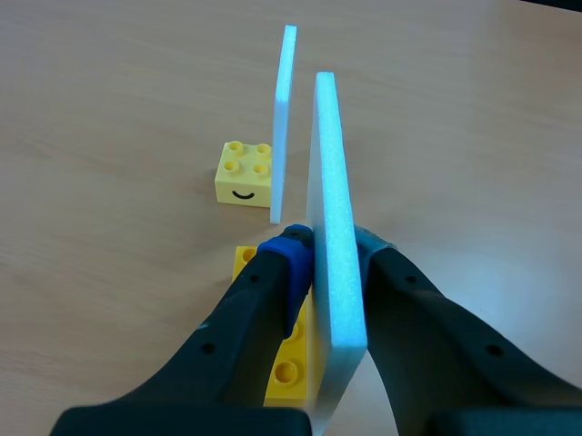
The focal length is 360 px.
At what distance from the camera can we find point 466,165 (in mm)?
244

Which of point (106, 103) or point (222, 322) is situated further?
point (106, 103)

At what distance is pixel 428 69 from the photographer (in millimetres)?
312

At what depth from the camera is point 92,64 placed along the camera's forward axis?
265 mm

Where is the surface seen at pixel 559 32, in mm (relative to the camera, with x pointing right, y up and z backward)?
(288, 209, -384)

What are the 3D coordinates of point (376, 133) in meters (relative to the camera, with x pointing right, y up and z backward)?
(0.058, 0.065, -0.253)

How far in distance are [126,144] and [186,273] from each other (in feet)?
0.33

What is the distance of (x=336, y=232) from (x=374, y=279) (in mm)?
22

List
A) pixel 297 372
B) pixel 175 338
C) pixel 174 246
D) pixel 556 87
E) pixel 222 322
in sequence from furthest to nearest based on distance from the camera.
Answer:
pixel 556 87 > pixel 174 246 > pixel 175 338 > pixel 297 372 > pixel 222 322

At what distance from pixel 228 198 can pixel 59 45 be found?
0.21m

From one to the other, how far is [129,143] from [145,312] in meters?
0.12

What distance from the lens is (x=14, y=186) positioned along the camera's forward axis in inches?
7.66

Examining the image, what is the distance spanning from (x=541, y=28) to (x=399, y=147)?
0.949 feet

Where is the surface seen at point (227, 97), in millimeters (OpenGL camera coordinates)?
(-48, 93, -259)

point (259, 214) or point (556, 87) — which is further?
point (556, 87)

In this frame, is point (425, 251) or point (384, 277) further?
point (425, 251)

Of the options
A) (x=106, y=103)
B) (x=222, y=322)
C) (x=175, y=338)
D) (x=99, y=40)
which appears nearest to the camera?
(x=222, y=322)

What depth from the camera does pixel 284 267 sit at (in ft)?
0.33

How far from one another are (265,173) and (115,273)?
8.8 cm

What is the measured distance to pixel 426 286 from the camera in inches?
3.51

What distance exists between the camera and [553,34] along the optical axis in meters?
0.38

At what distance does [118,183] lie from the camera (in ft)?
0.67

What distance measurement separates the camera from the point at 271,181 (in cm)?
16.3
